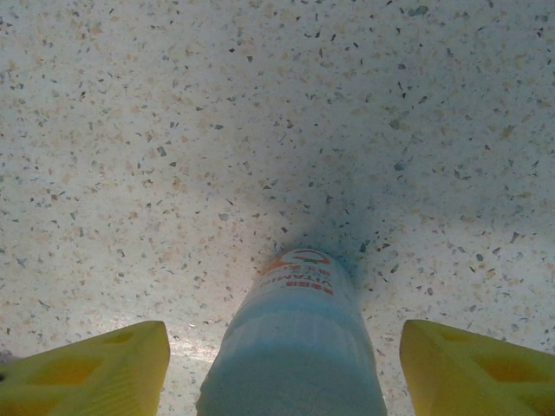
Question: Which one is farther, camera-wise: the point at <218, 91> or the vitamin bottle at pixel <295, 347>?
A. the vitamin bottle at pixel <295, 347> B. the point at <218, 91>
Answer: B

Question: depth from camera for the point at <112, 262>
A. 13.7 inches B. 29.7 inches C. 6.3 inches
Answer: C

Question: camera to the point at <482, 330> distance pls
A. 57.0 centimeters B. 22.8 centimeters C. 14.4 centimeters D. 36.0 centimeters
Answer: C

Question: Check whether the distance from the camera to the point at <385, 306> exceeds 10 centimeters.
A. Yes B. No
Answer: A

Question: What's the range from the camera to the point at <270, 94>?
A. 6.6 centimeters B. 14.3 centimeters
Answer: B

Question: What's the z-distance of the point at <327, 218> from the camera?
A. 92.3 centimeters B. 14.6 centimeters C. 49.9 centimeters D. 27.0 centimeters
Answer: B

